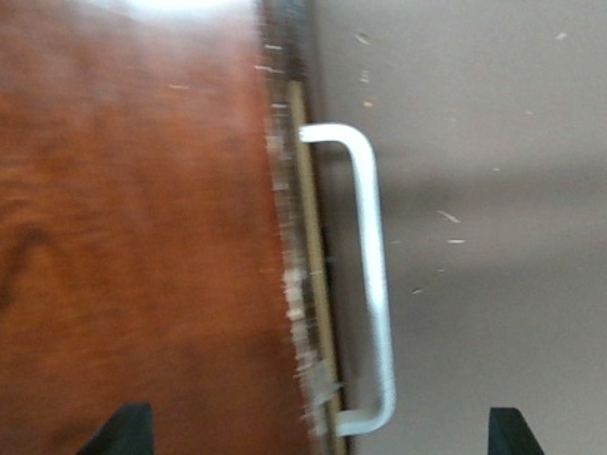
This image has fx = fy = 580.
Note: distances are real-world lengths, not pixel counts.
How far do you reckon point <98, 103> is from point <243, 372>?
About 5 inches

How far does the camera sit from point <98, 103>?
About 9 inches

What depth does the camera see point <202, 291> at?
About 9 inches

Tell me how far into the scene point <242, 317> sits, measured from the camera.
About 9 inches

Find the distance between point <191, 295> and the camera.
About 9 inches

